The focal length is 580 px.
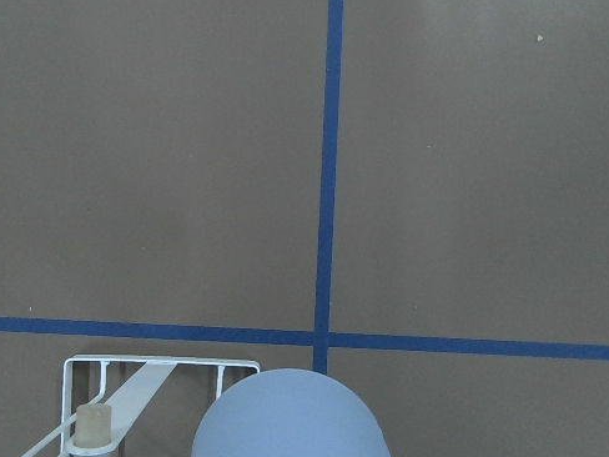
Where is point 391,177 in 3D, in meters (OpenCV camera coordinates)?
(0.059, -0.035, 0.404)

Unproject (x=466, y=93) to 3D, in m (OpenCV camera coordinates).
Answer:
(0.110, -0.093, 0.409)

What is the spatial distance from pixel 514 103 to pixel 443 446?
0.790ft

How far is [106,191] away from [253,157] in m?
0.104

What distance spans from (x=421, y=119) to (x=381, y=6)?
3.22 inches

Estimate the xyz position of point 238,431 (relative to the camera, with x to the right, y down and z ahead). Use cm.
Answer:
(-1.9, 6.0, 16.9)

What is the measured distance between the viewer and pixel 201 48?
0.400 metres

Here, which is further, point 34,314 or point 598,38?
point 598,38

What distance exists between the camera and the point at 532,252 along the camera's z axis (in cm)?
40.8

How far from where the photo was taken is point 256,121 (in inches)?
15.77

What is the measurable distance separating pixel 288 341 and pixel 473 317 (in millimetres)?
128

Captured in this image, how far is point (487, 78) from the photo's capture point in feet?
1.344

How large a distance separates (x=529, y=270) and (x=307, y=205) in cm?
15.9

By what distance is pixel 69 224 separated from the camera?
392mm

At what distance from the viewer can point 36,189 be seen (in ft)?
1.284

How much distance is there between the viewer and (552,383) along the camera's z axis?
15.97 inches

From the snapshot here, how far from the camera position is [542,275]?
40.8 centimetres

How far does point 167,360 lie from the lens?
1.247 feet

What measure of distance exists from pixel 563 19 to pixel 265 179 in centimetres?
23.2
